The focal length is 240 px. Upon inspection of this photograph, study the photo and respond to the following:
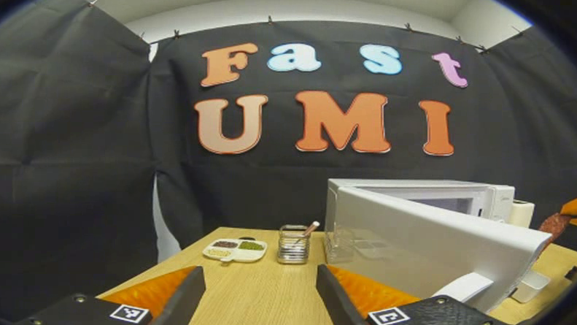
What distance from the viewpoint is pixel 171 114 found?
104.8 centimetres

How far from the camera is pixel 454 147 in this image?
86.0 centimetres

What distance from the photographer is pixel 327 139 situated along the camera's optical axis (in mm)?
934

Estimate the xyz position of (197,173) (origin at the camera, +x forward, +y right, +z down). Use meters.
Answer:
(0.998, -0.413, 0.053)

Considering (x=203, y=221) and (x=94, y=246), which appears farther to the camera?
(x=203, y=221)

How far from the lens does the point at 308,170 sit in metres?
0.946

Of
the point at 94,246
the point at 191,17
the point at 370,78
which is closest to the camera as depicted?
the point at 94,246

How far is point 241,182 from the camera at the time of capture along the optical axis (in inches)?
38.33

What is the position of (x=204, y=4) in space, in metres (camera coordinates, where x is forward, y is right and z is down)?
(1.224, -0.533, -1.302)

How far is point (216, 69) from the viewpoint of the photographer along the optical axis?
1.008 metres

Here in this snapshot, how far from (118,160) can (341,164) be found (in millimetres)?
928

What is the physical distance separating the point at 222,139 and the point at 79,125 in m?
0.612

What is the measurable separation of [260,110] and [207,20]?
90.3cm

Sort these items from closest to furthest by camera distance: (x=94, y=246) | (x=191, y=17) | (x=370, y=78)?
1. (x=94, y=246)
2. (x=370, y=78)
3. (x=191, y=17)

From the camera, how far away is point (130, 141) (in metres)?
0.868

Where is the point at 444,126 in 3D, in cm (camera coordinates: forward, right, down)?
(86.6, 70.5, -19.3)

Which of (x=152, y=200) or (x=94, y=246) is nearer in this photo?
(x=94, y=246)

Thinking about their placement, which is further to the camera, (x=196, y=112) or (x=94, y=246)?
(x=196, y=112)

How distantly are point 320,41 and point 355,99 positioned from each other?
1.179 ft

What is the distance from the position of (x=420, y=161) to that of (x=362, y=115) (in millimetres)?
332

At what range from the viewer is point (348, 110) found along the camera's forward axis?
3.027ft

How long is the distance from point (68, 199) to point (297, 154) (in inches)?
35.23

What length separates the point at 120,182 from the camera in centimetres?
77.6
